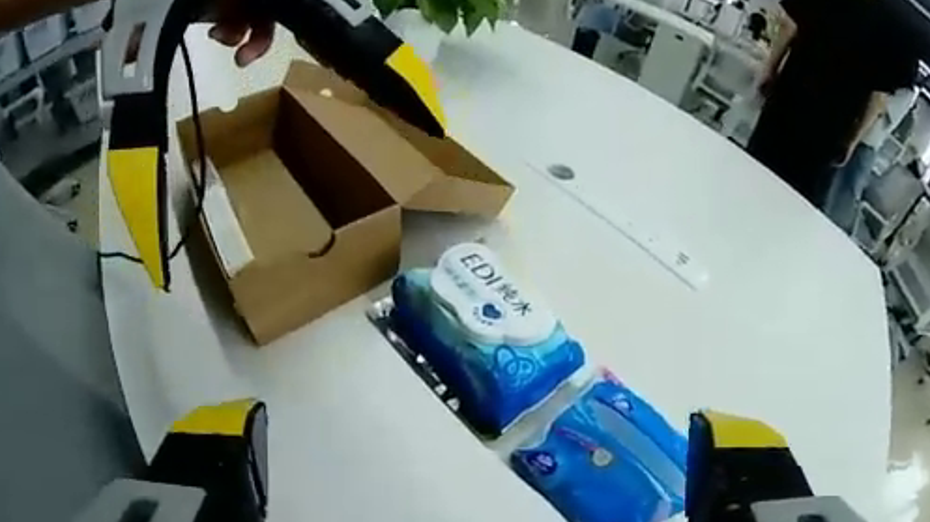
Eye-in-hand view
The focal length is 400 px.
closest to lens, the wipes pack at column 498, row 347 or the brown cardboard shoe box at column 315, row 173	The wipes pack
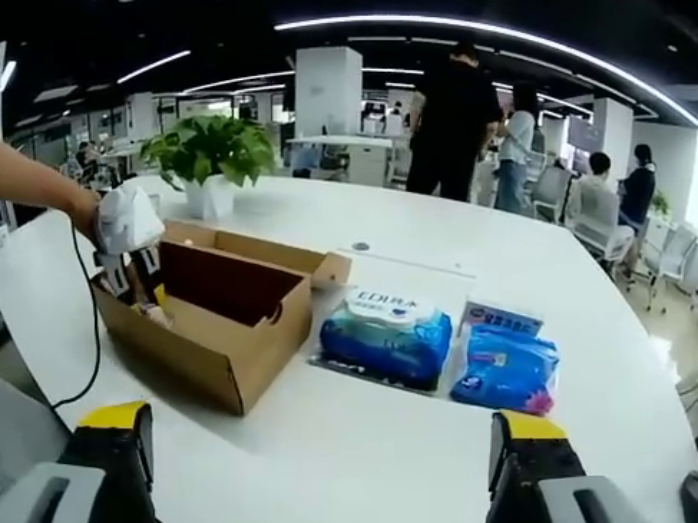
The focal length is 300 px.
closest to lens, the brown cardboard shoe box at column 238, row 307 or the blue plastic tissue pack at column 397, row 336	The blue plastic tissue pack
